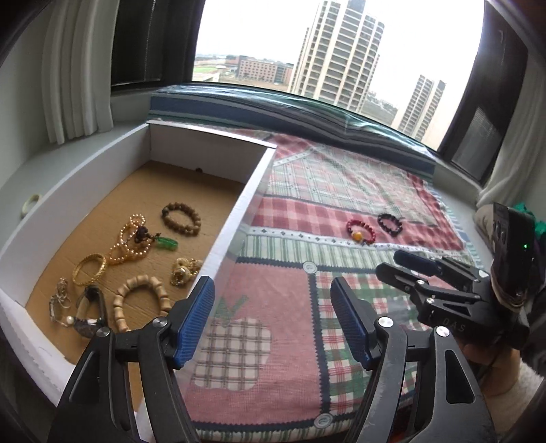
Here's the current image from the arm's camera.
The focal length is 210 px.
the dark rolled cushion at column 307, row 112 distance to camera = 629 mm
which farther the patchwork cloth at column 287, row 307 vs the spot at column 319, row 182 = the spot at column 319, row 182
camera proximity the white box at column 246, row 204 vs the spot at column 350, row 101 = the white box at column 246, row 204
